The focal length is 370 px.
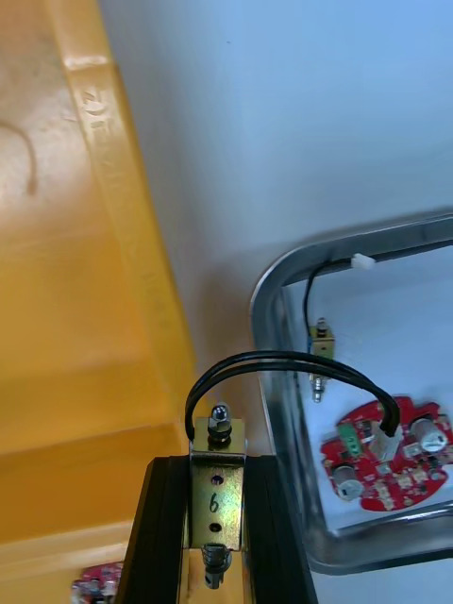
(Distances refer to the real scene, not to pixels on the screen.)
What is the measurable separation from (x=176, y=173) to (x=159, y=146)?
0.050 feet

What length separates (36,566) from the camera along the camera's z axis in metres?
0.199

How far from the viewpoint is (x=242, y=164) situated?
194mm

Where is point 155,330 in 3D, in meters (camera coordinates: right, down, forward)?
(-0.026, 0.016, 0.153)

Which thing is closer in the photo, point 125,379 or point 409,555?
point 125,379

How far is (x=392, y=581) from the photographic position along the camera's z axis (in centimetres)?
32.1

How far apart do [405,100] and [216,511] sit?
204mm

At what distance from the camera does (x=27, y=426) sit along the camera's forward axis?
24.5 centimetres

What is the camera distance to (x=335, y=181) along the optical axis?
0.199 meters

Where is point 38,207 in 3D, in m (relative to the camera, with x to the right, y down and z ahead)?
(-0.095, -0.045, 0.195)

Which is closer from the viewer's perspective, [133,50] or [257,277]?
[133,50]

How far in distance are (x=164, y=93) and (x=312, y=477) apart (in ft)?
0.868

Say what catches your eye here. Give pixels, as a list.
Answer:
- black cable (284, 364)

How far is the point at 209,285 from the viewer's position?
217mm

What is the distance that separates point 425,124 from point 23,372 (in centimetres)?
27.0

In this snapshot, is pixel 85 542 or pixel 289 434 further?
pixel 289 434

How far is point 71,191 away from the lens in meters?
0.193

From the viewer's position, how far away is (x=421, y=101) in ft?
0.614
